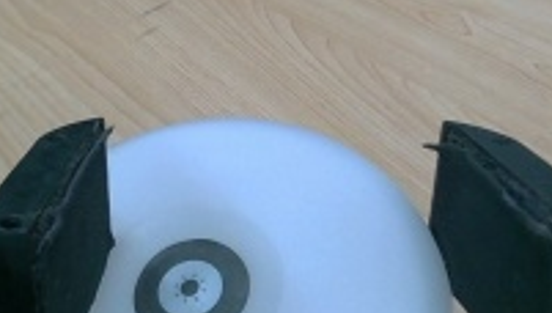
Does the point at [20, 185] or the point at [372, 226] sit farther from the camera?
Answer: the point at [372, 226]
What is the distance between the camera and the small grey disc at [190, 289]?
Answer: ~3.9 in
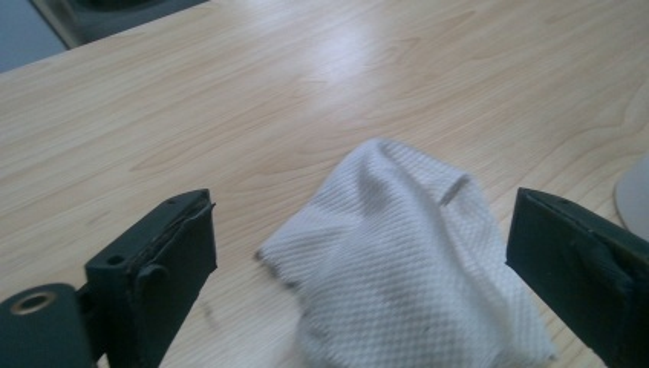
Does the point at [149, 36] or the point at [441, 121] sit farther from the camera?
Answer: the point at [149, 36]
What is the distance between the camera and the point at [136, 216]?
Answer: ~7.9 in
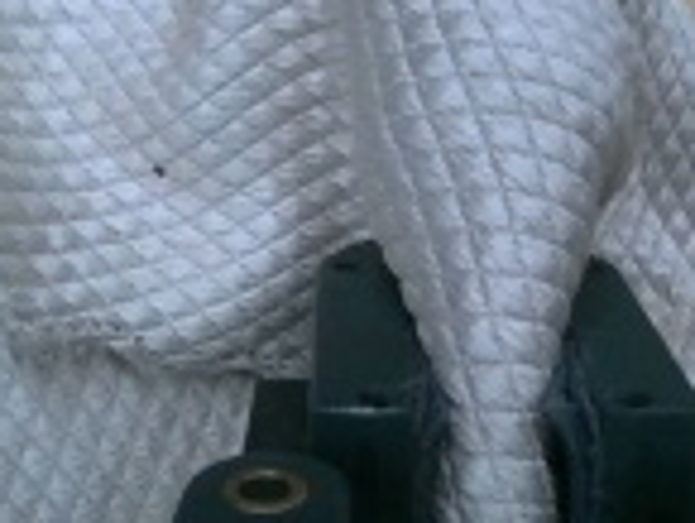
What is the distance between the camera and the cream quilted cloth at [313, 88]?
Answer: ~3.9 in
